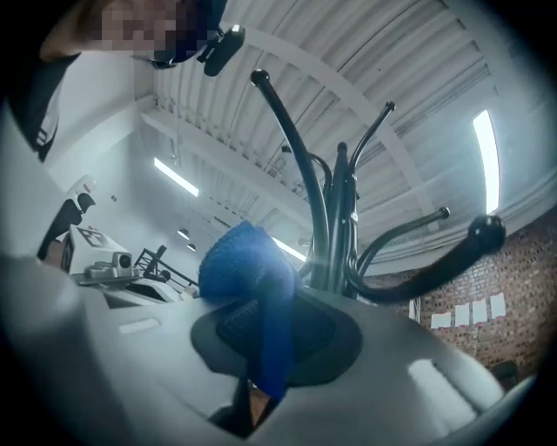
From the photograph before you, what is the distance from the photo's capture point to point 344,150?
0.981 ft

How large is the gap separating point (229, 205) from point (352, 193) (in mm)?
3447

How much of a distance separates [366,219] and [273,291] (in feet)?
8.16

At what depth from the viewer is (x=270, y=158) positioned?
1.86 m

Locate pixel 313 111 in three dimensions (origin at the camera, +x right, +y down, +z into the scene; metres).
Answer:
(0.361, -1.183, 1.170)

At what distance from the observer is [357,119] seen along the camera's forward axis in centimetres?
106.0

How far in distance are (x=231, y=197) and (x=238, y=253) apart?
10.289ft

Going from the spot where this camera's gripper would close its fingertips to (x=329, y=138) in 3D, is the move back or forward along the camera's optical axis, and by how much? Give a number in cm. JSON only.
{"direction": "forward", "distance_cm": 122.9}

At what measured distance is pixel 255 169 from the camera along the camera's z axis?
2.00m

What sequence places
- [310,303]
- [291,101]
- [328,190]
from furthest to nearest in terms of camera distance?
1. [291,101]
2. [328,190]
3. [310,303]

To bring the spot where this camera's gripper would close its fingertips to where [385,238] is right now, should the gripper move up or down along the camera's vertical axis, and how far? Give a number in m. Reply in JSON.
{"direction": "up", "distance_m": 0.031}

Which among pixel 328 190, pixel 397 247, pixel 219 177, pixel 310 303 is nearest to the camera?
pixel 310 303

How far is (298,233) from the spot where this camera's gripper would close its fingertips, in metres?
3.06

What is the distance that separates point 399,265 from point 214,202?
4544 millimetres

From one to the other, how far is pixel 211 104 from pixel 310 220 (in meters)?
2.35

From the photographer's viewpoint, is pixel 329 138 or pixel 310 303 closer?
pixel 310 303

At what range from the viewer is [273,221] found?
3123 millimetres

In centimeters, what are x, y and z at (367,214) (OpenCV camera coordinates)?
(146.0, -9.9, 196.9)

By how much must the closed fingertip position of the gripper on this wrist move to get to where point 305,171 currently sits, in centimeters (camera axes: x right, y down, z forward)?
(3.2, -10.3, 2.0)

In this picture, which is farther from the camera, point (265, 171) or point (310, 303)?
point (265, 171)

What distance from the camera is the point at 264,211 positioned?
294.3cm

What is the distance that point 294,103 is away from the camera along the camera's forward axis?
45.52 inches

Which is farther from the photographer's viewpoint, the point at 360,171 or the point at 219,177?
the point at 219,177

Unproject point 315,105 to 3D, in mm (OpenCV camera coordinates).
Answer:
(371, -1219, 1110)

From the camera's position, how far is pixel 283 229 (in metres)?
3.26

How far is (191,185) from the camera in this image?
2.08 m

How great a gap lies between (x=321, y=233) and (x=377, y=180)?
1.92 metres
